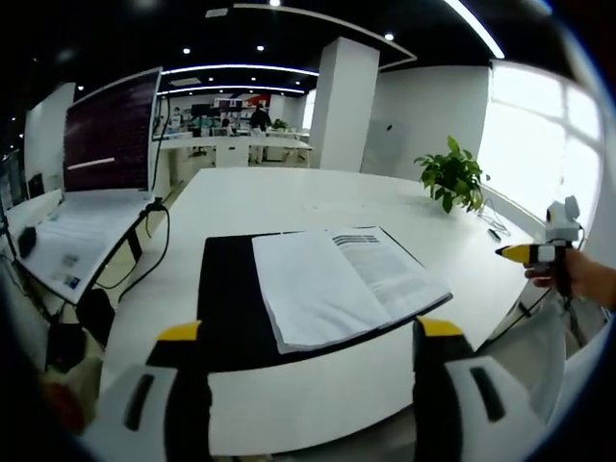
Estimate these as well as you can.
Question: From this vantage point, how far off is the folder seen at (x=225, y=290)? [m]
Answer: 0.317 m from the camera.

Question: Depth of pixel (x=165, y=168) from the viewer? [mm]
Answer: Approximately 2084 mm.

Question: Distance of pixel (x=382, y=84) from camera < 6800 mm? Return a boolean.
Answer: true

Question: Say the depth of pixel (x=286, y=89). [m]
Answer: 5.675 m from the camera.

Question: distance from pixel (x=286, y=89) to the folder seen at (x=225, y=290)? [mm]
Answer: I'd say 7335 mm.

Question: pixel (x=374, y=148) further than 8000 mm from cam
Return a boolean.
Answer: false

